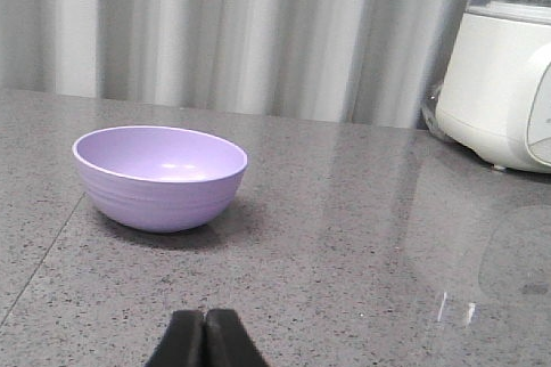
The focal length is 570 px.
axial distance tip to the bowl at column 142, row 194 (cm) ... 26
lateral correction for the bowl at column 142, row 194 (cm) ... 4 to the left
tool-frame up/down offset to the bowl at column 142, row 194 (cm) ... 6 down
